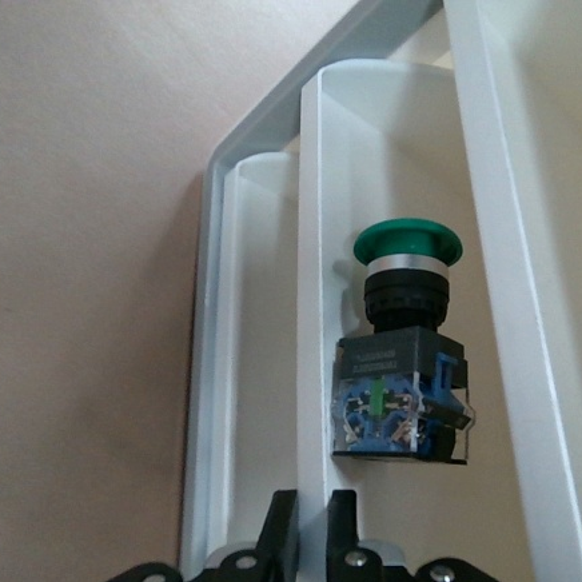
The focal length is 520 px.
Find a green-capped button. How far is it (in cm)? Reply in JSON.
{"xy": [418, 236], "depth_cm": 16.3}
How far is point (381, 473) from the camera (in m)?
0.164
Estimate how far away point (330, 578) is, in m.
0.111
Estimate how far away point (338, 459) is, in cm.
15.2
